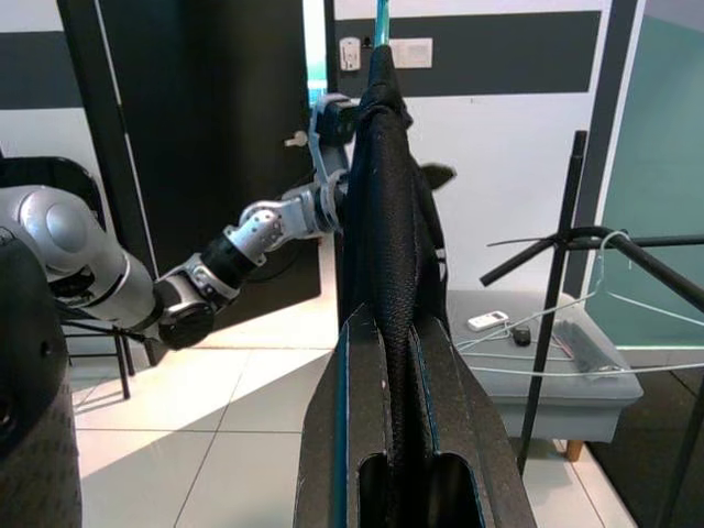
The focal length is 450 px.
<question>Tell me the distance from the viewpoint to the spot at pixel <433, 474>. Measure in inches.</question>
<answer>About 2.6 inches</answer>
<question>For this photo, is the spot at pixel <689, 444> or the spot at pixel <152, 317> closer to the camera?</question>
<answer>The spot at pixel <152, 317></answer>
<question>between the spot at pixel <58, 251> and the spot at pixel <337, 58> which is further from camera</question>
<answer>The spot at pixel <337, 58></answer>
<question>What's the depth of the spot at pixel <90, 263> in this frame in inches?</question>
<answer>About 14.5 inches</answer>
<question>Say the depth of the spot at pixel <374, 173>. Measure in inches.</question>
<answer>About 4.5 inches</answer>
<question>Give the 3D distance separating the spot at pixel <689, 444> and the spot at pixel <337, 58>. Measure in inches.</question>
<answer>About 46.4 inches</answer>
